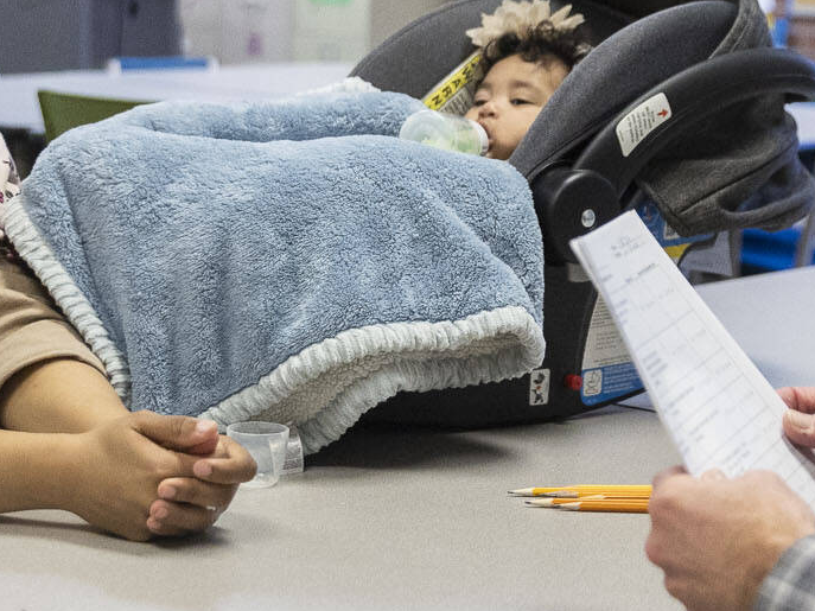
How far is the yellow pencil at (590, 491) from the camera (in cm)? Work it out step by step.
Edges: (511, 490), (651, 491)
Actual size across the view ≈ 11.3 cm
Apparent size = sqrt((651 - 511)^2 + (491 - 490)^2) = 140 px
Focal length ≈ 1980 px
Distance from the camera = focal length * actual size / apparent size = 1980 * 11.3 / 140 = 159.8 cm
